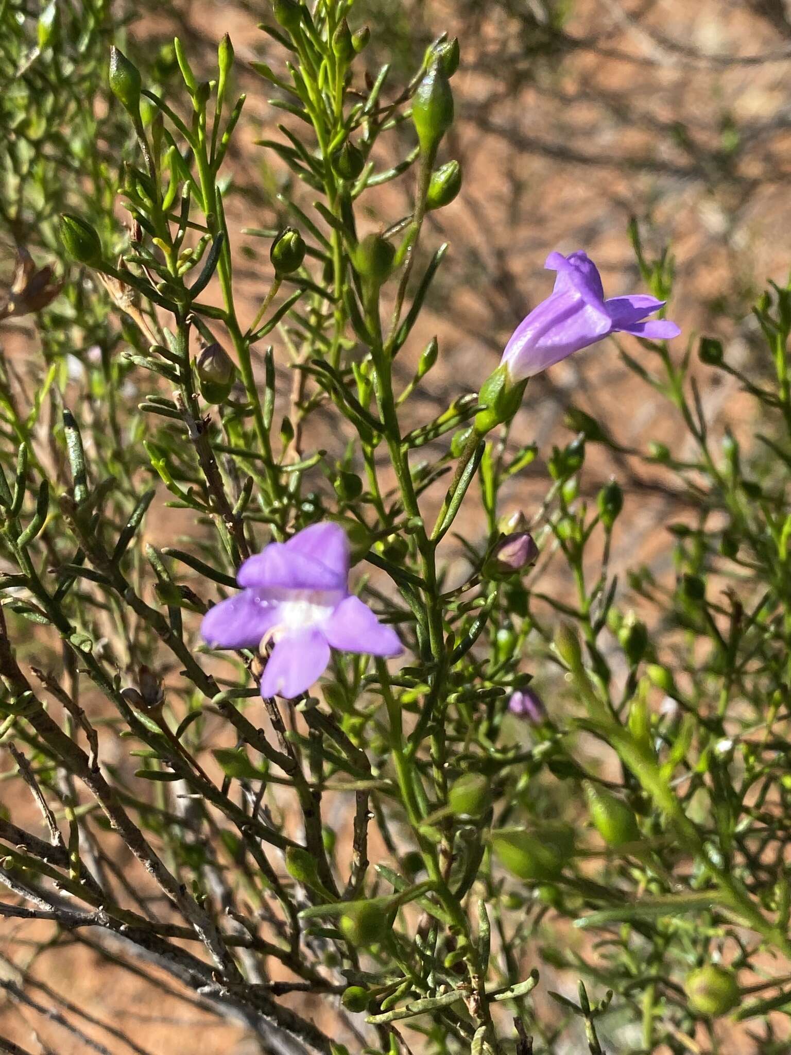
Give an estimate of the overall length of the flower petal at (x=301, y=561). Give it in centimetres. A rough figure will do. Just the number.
1
